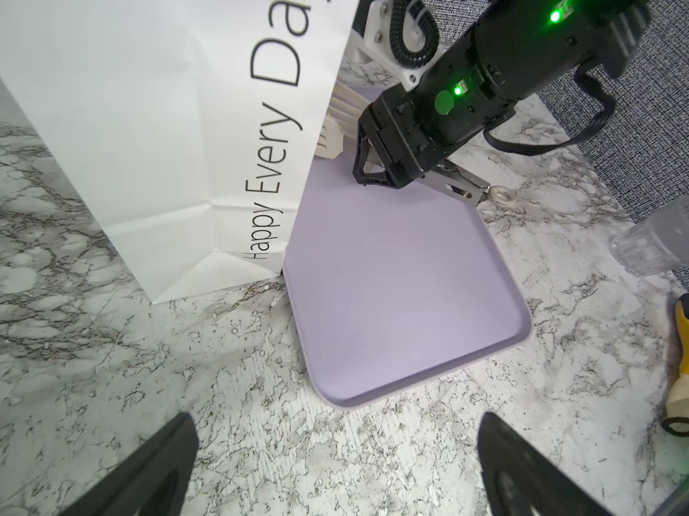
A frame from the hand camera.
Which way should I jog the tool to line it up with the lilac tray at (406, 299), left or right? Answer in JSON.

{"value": "right"}

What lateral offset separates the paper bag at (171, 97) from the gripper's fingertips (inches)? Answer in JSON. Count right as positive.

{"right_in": -2.5}

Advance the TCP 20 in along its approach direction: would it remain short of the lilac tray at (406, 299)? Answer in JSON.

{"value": false}

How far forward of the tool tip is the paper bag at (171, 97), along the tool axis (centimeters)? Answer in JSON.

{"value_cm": 6.8}

